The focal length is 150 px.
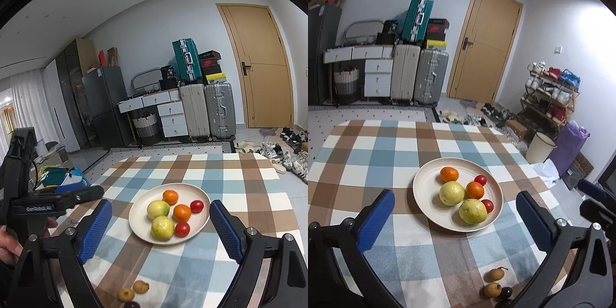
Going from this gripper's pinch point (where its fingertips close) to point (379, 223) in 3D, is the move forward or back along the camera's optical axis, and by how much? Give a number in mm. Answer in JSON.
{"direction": "back", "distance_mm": 52}

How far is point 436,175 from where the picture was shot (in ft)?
1.397

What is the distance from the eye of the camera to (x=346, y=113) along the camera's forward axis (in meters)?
1.452

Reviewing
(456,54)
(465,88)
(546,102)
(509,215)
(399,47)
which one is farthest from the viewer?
(465,88)

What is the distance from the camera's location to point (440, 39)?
164.8 cm

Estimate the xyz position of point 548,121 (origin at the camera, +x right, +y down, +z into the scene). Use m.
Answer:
(1.275, -0.453, 1.836)

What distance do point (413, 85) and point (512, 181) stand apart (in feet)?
6.385

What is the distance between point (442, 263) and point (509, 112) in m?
2.689

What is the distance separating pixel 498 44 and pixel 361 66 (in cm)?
272.6

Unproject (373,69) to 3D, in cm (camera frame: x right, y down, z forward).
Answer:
(-122.2, -117.2, 149.6)

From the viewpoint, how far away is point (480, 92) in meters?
3.154

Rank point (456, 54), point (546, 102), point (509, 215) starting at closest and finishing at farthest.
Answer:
point (509, 215) < point (546, 102) < point (456, 54)

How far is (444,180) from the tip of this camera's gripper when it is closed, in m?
0.273

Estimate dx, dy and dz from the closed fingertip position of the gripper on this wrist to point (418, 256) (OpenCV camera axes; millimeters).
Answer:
(-80, 182, 104)

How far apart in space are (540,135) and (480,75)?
2027 millimetres

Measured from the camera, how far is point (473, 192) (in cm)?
37.0

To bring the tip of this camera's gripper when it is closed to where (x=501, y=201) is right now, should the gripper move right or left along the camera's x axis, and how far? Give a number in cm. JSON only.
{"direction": "right", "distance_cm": 11.4}

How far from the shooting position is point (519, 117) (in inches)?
85.52

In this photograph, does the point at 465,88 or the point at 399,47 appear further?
the point at 465,88

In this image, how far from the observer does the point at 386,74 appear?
1.615 metres

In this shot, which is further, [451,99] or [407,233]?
[451,99]

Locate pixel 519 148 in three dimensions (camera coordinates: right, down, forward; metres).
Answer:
(0.765, -0.064, 1.858)

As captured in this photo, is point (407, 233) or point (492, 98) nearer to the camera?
point (407, 233)

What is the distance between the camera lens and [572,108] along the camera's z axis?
1499 mm

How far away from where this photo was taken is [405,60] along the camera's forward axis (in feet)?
5.135

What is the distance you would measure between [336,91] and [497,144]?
2.460 meters

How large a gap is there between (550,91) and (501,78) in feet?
5.912
